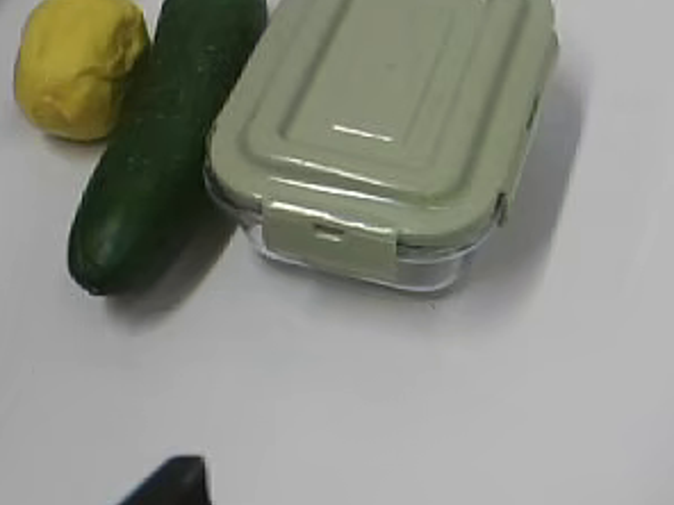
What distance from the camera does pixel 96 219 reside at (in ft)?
1.293

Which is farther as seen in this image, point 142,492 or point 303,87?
point 303,87

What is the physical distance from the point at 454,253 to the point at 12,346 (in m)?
0.160

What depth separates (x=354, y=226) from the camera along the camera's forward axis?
1.189 ft

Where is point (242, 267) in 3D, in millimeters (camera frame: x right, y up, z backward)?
(-35, -6, -424)

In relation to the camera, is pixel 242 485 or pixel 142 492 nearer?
pixel 142 492

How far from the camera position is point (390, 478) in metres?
0.367

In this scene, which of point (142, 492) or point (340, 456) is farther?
point (340, 456)

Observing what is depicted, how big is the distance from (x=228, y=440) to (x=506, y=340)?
0.103 m

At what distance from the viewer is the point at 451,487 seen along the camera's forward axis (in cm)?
36.4

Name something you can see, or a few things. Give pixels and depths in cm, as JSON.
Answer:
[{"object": "lunch box", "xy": [385, 98], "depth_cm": 39.1}]

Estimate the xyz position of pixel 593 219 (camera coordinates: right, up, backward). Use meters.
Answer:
(0.100, 0.013, -0.429)

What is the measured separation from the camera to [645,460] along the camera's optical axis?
14.34 inches

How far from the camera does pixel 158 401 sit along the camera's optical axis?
0.391 meters

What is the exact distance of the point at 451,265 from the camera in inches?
14.73

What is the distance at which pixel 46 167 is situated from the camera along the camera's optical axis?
18.08 inches

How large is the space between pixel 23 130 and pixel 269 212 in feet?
0.486

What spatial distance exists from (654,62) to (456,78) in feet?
0.424
